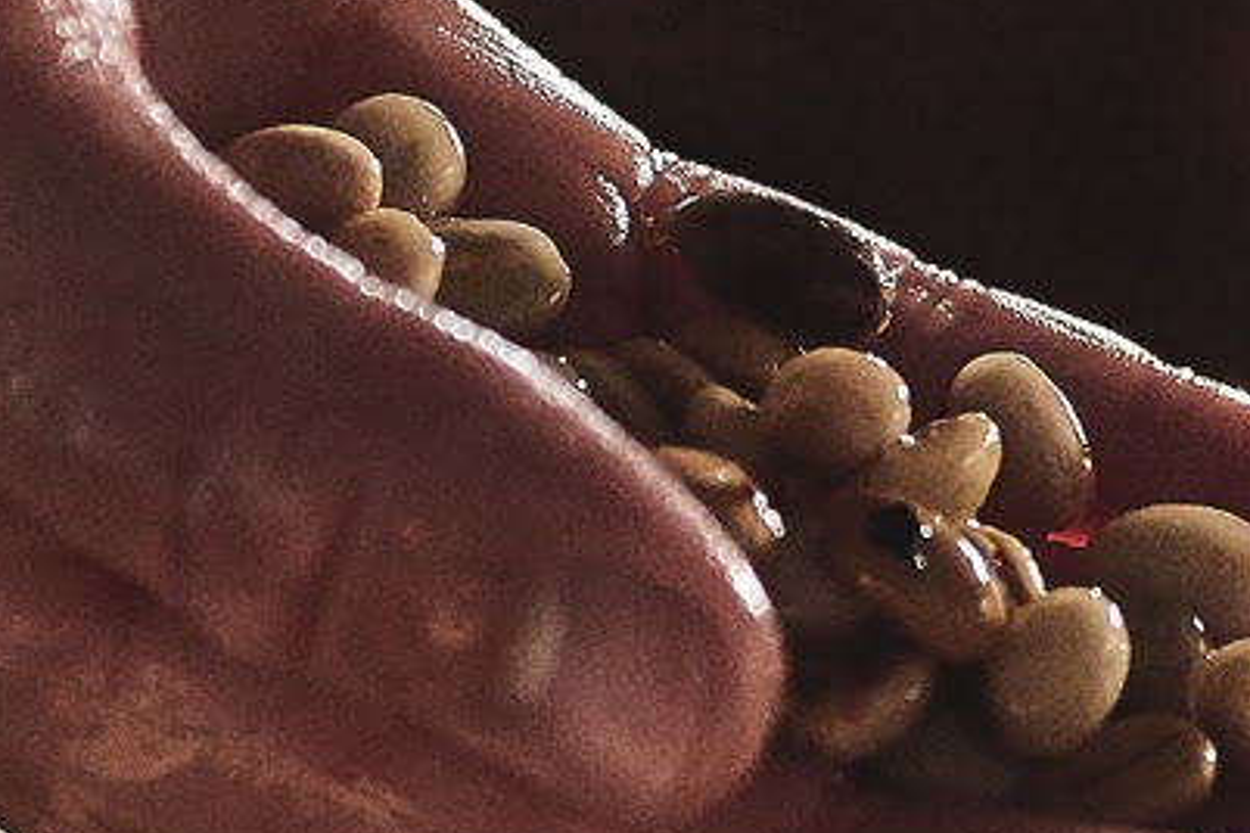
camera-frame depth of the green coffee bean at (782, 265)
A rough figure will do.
41 cm, roughly.
